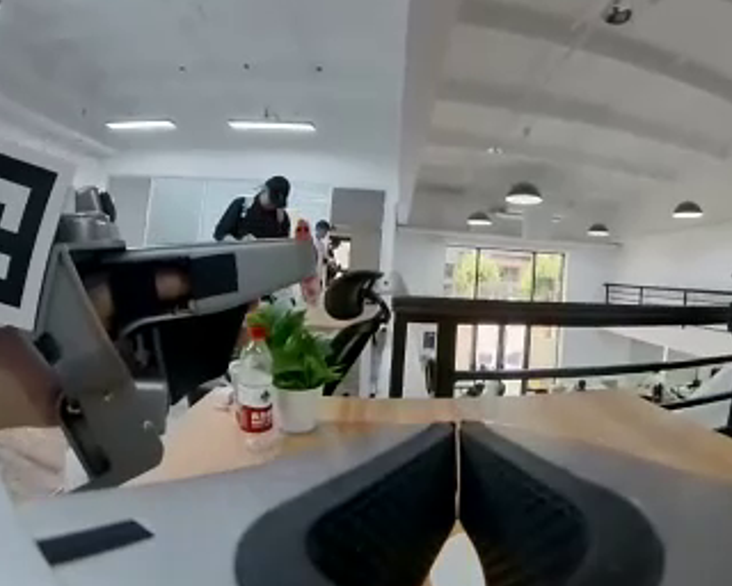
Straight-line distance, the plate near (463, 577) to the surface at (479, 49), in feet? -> Around 14.2 feet.
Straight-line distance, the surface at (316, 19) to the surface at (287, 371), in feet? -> Around 13.2 feet.
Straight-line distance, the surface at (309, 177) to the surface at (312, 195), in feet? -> Around 1.0 feet.
